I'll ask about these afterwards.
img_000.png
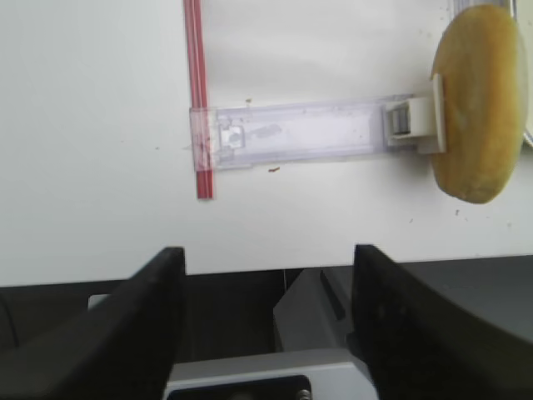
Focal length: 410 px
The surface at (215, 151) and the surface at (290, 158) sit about 4.8 cm from each other.
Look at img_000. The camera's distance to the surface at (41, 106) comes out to 25.8 cm.
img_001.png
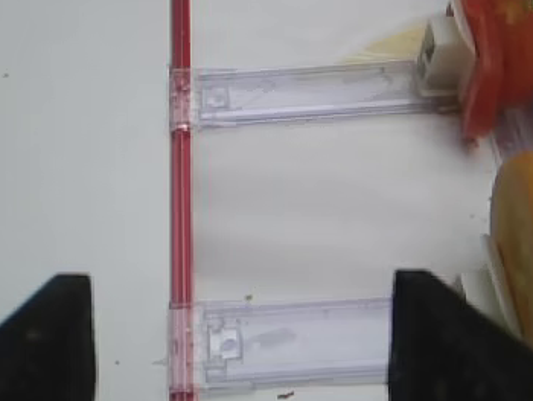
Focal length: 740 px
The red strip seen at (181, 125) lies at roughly 39.3 cm from the camera.
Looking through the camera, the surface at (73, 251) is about 36.0 cm away.
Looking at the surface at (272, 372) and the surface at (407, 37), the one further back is the surface at (407, 37).
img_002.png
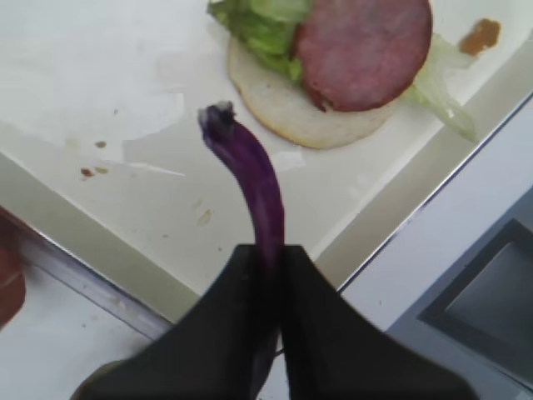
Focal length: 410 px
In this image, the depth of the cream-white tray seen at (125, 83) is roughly 19.0 cm.
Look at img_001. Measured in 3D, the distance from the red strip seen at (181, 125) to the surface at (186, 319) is 10.7 cm.
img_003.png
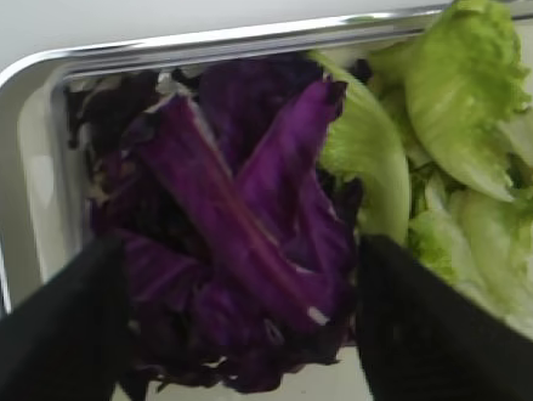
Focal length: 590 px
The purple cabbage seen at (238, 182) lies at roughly 20.0 cm from the camera.
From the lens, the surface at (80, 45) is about 20.8 cm away.
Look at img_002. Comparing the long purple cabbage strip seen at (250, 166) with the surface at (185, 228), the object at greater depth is the surface at (185, 228).
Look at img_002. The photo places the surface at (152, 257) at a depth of 21.4 cm.
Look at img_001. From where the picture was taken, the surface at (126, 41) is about 42.3 cm away.
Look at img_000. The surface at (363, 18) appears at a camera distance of 25.5 cm.
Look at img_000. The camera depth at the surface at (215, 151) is 25.9 cm.
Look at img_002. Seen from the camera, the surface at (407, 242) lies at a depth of 23.6 cm.
